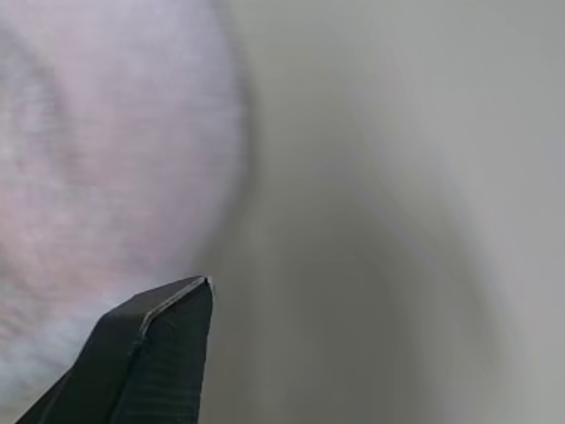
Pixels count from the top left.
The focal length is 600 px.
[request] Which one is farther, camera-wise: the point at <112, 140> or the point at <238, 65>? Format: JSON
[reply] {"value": "point at <238, 65>"}
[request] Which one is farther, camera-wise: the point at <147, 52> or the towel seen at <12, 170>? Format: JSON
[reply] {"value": "point at <147, 52>"}
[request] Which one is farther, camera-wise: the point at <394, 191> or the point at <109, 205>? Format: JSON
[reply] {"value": "point at <394, 191>"}
